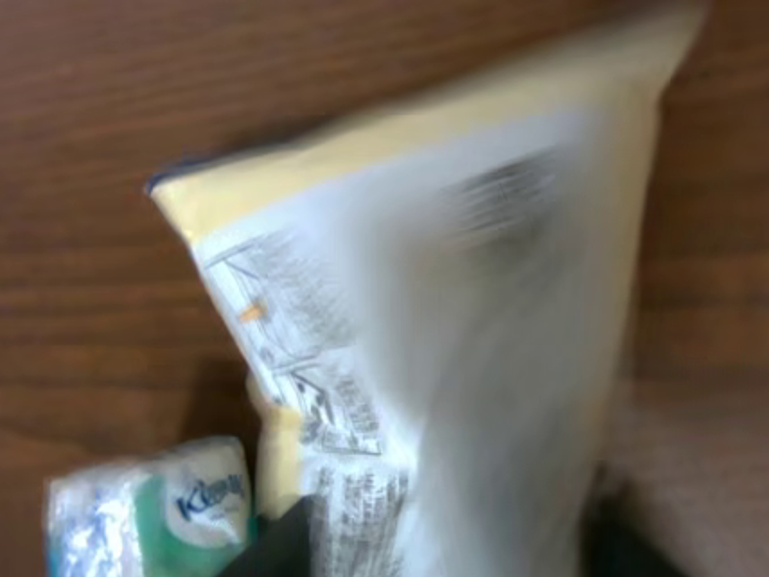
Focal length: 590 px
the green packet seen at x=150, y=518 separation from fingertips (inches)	3
